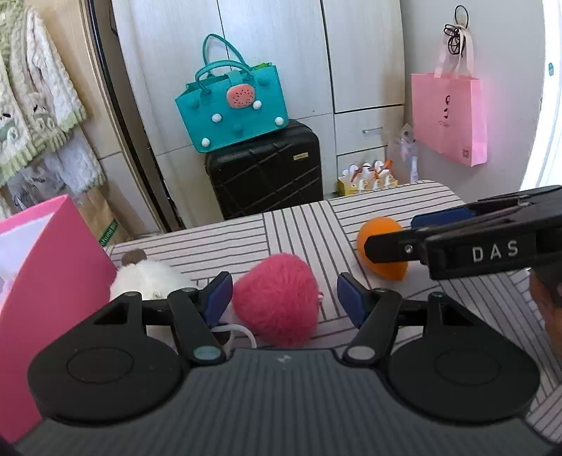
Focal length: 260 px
Pixel (75, 95) and the fluffy pink pompom at (278, 298) differ in depth, and the closer of them is the fluffy pink pompom at (278, 298).
From the lens, pixel (321, 232) is about 23 cm away.
The range from the camera to pixel (353, 291) is 11 cm.
The camera is separated from pixel (265, 326) by 14 cm.
The estimated depth of pixel (442, 25) from the camera is 55 cm.
Pixel (399, 246) appears at a camera distance of 14 cm.
From the lens, pixel (105, 71) is about 47 cm away.
From pixel (321, 232) to pixel (399, 246) it is 10 cm.
